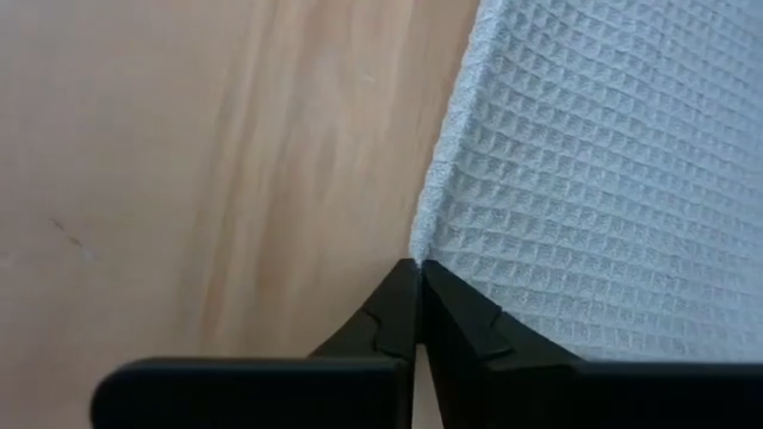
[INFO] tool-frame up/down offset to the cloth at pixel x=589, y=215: 1.5 cm up
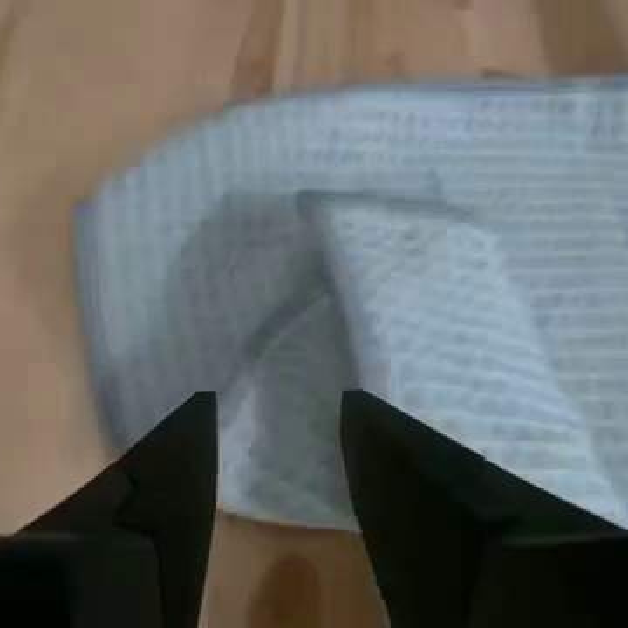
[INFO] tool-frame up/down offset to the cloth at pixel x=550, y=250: 1.2 cm up
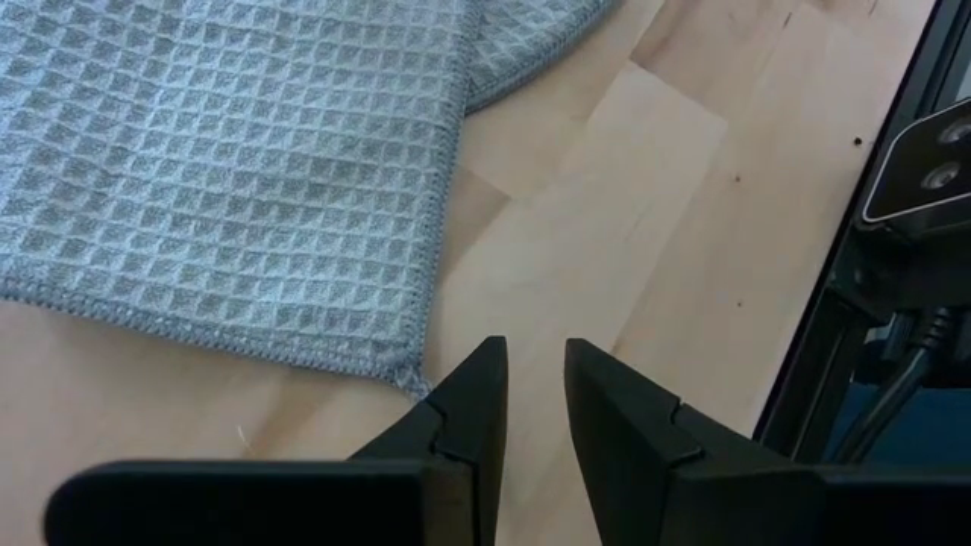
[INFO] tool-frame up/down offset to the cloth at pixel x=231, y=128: 4.8 cm up
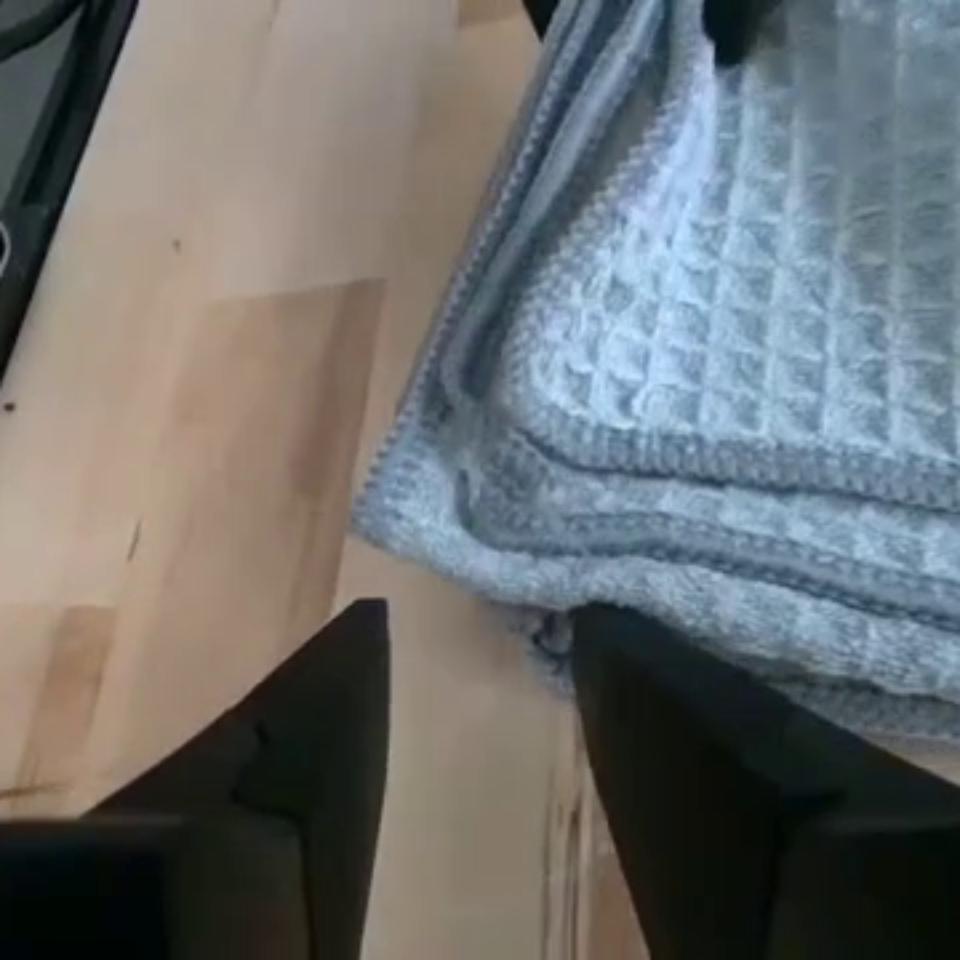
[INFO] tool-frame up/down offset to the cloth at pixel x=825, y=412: 2.8 cm up
